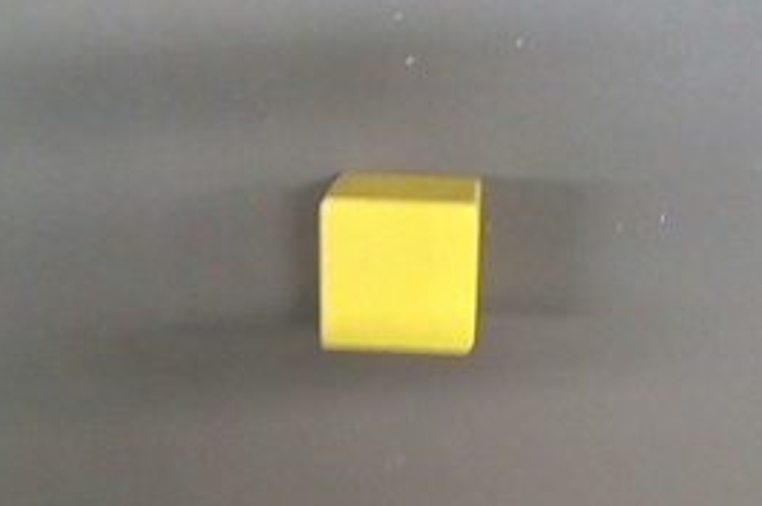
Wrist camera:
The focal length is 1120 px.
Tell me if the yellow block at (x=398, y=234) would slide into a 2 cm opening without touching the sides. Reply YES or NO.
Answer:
NO
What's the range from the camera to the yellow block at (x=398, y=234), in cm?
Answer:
36.1 cm
